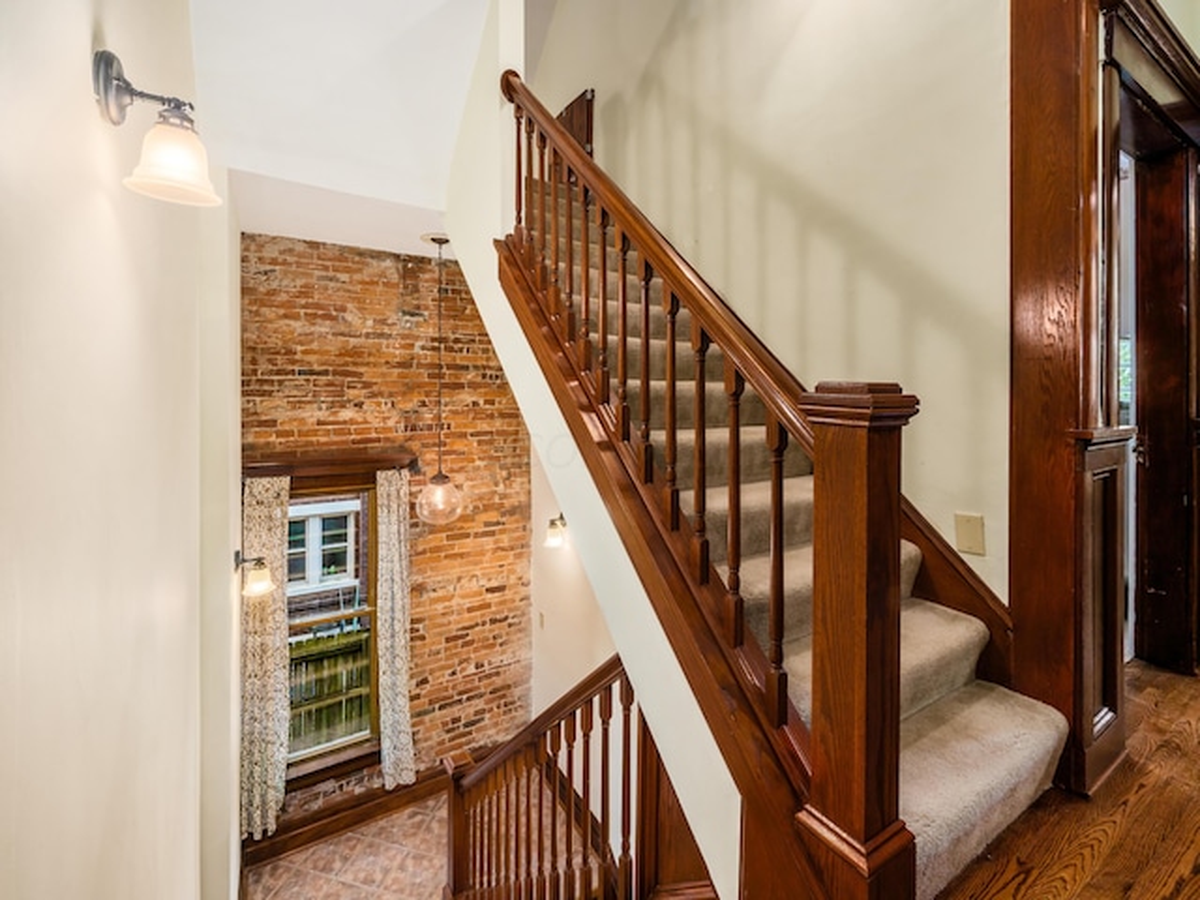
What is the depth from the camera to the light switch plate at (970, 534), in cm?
185.0
